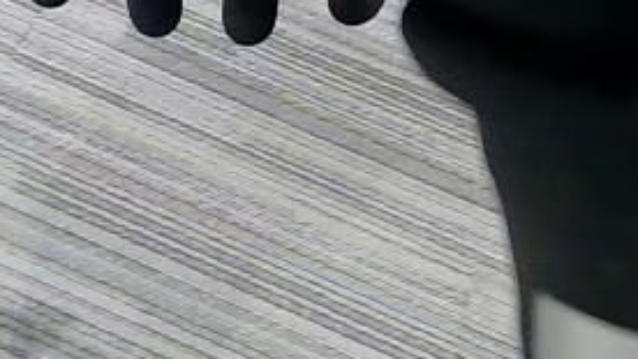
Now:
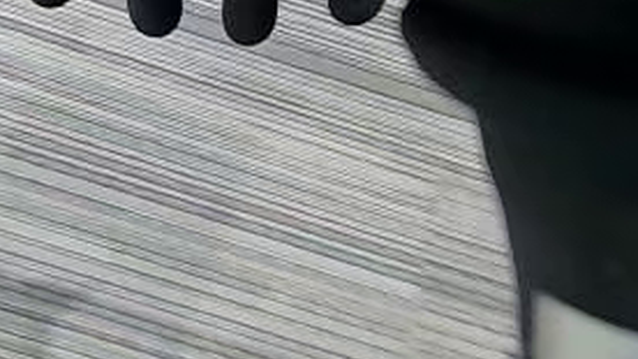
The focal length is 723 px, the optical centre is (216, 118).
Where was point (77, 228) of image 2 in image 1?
[107, 284]
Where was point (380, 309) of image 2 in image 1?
out of view
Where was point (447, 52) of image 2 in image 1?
on the gripper
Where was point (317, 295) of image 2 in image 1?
out of view
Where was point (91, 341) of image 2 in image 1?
out of view
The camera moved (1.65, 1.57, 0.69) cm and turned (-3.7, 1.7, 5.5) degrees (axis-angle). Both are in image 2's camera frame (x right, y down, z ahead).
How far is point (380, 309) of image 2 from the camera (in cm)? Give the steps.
Match in image 1: out of view, so can't triangulate
Depth ≈ 57.3 cm
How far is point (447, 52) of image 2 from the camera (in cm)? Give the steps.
Match in image 1: it moves with the camera, so can't triangulate
Depth ≈ 7.0 cm
